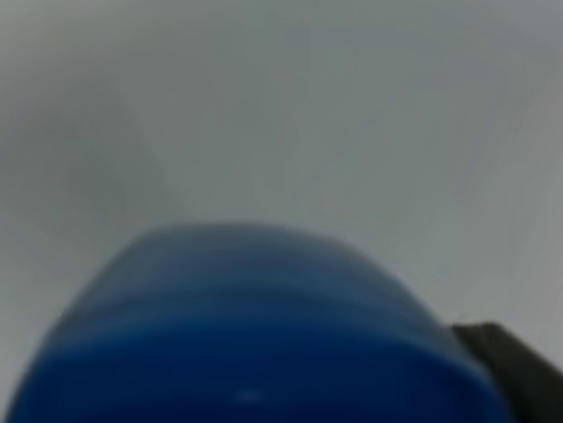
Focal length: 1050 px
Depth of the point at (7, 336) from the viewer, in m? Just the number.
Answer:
0.222
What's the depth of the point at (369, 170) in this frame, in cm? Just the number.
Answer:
23.8
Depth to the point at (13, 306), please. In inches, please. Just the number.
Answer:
8.8
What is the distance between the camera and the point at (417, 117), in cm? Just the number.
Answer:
24.1
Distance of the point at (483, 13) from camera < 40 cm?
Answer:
yes
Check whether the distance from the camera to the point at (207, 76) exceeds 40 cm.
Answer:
no
